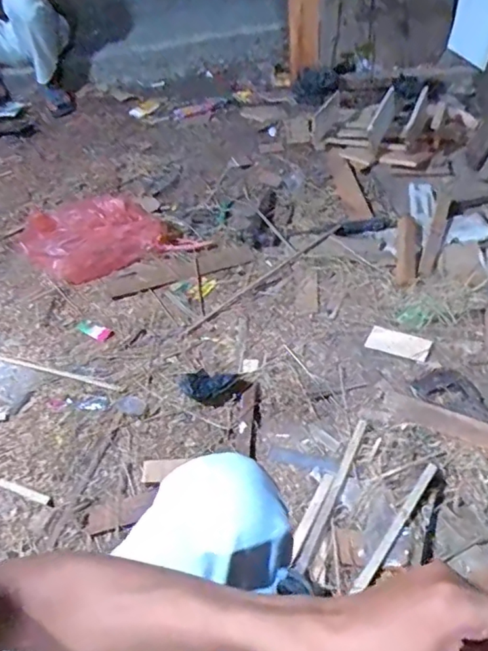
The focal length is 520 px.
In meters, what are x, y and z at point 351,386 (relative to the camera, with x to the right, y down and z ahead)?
(0.206, 0.118, 0.997)

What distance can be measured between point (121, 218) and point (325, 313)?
1.776 ft

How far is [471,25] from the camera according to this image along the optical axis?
5.465 feet

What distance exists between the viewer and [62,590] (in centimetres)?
35.6

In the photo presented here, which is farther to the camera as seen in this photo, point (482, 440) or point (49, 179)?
point (49, 179)

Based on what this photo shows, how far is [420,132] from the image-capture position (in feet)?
4.60

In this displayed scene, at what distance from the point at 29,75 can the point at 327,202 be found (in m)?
1.08

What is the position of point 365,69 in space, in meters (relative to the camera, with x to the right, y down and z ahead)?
(0.397, -0.837, 1.700)

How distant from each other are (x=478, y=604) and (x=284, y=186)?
4.272ft

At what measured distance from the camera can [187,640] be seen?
1.064ft

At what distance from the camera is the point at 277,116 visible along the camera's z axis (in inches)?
64.74

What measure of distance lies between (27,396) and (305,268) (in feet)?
2.19

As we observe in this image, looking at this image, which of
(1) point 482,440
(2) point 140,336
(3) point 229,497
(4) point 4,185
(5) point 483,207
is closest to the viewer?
(3) point 229,497

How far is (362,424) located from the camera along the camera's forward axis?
36.55 inches

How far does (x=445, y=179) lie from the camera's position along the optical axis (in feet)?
4.38

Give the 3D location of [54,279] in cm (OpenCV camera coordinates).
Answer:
(-44.2, -10.7, 121.2)

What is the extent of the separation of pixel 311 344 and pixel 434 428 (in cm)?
30.2

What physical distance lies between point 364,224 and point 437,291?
0.28m

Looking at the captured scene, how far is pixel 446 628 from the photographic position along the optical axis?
270 millimetres

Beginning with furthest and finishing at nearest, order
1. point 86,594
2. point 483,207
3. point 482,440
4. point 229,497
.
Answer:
point 483,207
point 482,440
point 229,497
point 86,594

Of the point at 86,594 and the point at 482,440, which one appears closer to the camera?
the point at 86,594

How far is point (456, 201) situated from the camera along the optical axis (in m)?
1.28

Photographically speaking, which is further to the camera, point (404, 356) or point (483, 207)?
point (483, 207)
